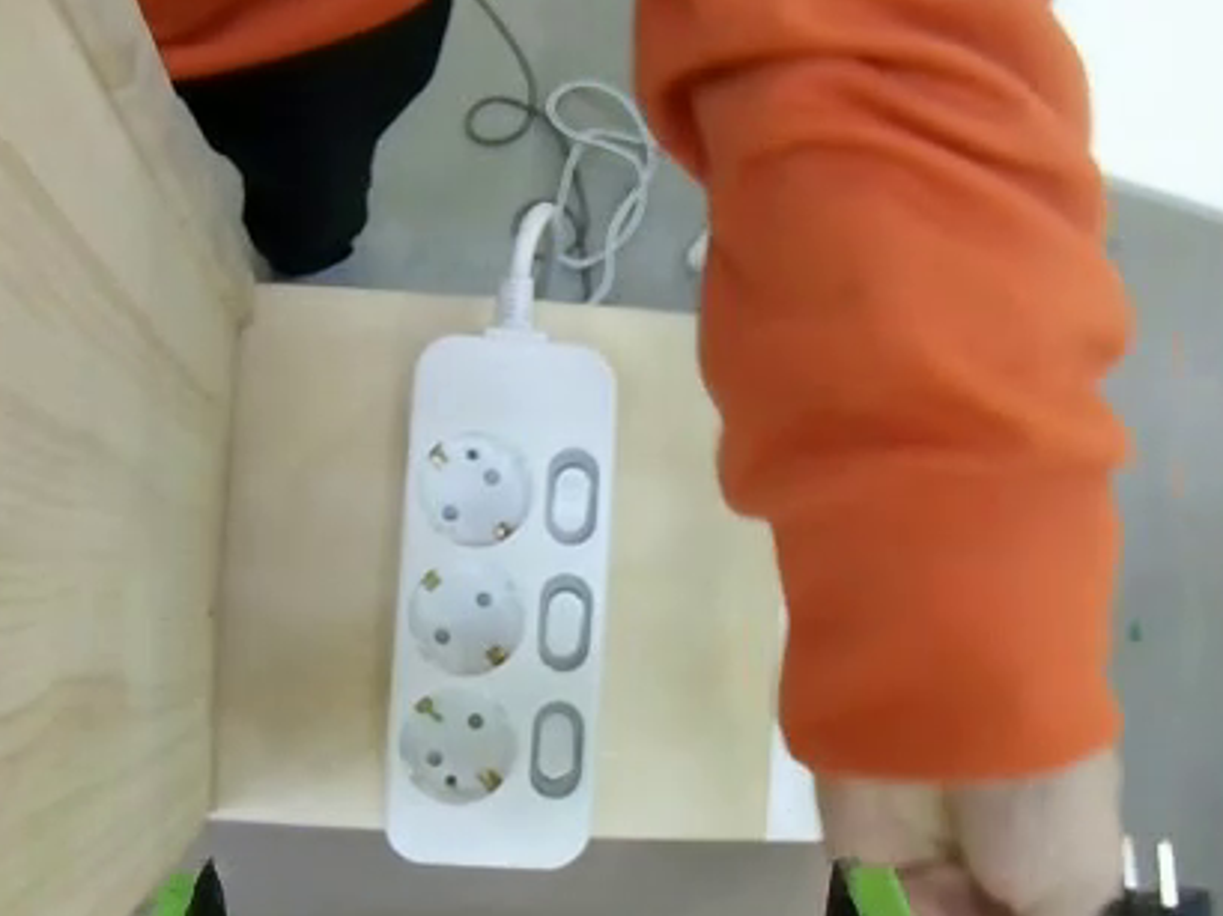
> Hey, how wide's the power strip?
a) 274 mm b) 137 mm c) 68 mm
c
> What does the power strip measure lengthwise?
a) 266 mm b) 176 mm
b
